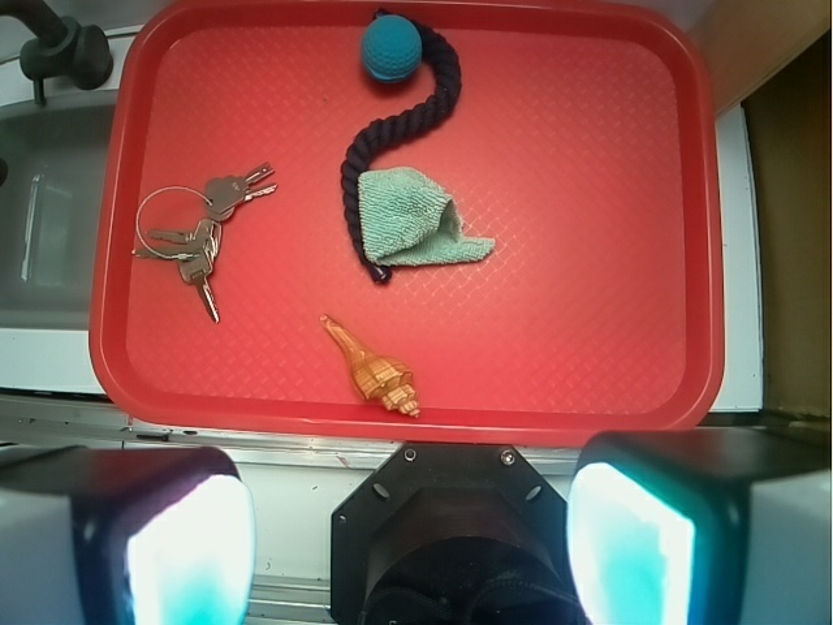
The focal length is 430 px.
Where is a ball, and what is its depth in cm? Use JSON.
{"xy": [392, 48], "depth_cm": 27.0}
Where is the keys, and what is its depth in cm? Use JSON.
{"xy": [197, 235], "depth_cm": 29.3}
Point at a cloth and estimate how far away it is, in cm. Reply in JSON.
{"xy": [414, 222], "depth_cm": 25.1}
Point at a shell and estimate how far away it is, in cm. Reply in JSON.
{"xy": [375, 373], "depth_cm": 26.5}
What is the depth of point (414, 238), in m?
0.256
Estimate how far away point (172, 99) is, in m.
0.304
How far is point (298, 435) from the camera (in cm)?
28.4
